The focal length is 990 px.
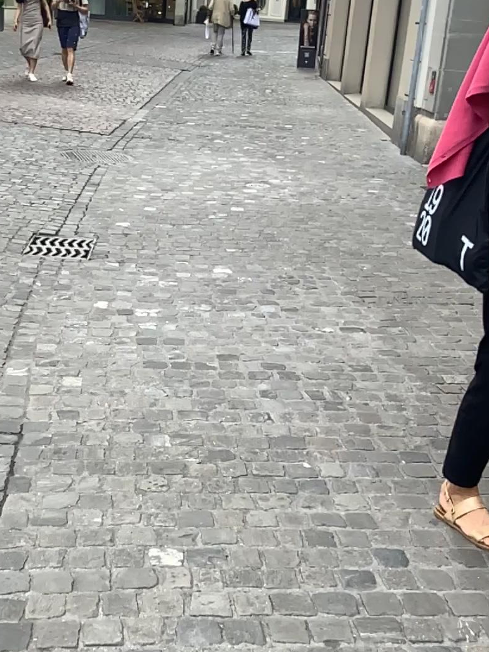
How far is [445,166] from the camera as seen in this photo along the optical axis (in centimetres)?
248

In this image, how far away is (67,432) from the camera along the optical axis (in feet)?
10.5

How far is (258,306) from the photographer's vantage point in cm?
467

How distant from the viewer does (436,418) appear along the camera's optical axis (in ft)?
11.6

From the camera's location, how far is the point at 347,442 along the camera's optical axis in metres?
3.29

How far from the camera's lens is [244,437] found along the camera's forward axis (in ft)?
10.7

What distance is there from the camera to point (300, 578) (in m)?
2.46

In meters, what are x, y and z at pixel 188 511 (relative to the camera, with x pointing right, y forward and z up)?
(-0.16, 2.75, -0.52)

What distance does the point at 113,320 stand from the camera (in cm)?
436

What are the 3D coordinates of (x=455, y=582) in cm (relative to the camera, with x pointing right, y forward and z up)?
(52, 247, -64)

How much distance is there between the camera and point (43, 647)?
2097mm

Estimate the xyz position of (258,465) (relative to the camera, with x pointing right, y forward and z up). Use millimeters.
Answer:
(43, 3068, -432)
